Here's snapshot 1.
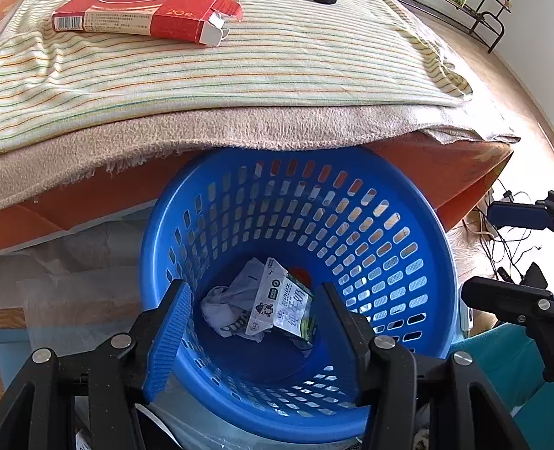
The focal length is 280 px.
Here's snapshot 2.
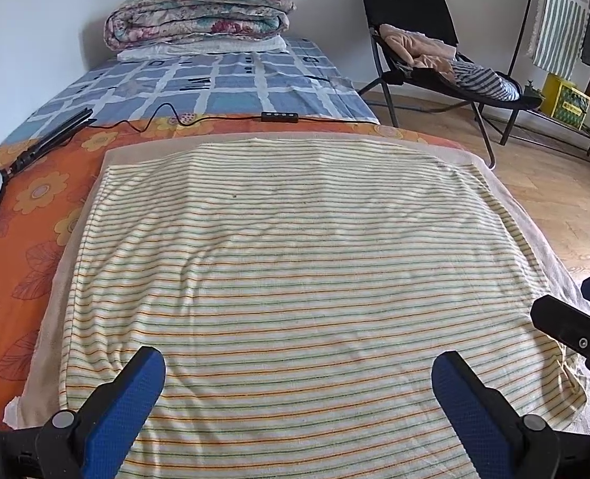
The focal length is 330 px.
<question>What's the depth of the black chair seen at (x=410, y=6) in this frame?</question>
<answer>1280 mm</answer>
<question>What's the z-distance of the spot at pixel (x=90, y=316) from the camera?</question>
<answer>245 mm</answer>
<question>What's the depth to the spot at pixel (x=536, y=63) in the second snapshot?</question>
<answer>1268 mm</answer>
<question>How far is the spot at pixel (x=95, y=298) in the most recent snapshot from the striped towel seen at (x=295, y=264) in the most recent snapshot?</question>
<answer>196 mm</answer>
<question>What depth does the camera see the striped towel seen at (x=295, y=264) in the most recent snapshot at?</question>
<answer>314 mm</answer>
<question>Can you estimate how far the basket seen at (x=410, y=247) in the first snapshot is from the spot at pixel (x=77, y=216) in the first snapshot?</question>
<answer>335 mm</answer>
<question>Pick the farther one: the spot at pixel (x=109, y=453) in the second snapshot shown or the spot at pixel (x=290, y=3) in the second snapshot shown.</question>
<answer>the spot at pixel (x=290, y=3) in the second snapshot shown</answer>
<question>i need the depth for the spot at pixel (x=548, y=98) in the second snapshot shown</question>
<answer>1444 mm</answer>
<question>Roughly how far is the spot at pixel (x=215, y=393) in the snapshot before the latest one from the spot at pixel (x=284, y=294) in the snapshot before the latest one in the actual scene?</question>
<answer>210 mm</answer>
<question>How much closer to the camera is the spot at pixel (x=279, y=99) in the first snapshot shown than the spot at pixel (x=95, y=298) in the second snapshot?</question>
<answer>99 mm</answer>
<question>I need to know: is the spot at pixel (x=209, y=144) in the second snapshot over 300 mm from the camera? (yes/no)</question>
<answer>yes</answer>
